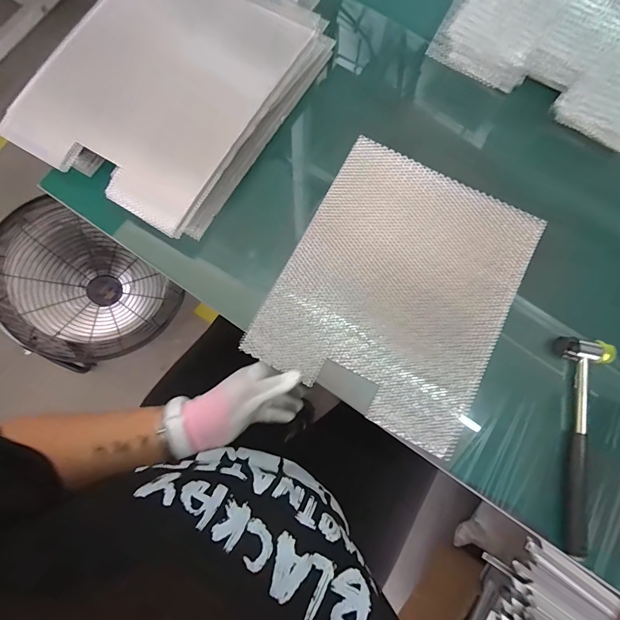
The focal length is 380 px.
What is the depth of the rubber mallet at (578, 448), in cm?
44.6
